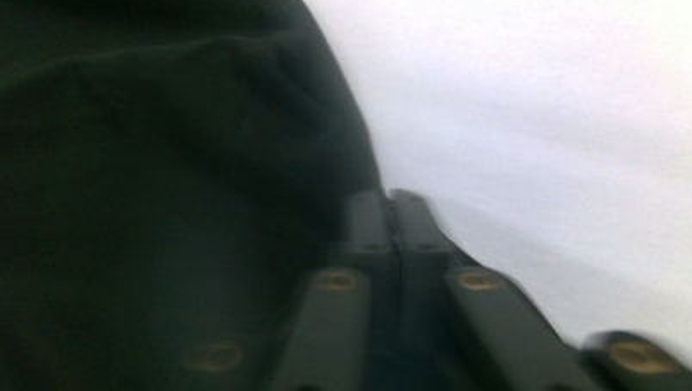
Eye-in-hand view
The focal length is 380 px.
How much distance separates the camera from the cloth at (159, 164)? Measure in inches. 6.0 in
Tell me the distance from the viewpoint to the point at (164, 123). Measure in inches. 6.2 in
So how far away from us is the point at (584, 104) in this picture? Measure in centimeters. 14.1 cm
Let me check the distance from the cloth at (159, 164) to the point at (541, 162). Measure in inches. 5.8 in
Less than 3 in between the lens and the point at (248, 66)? no
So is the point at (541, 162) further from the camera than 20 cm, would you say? no
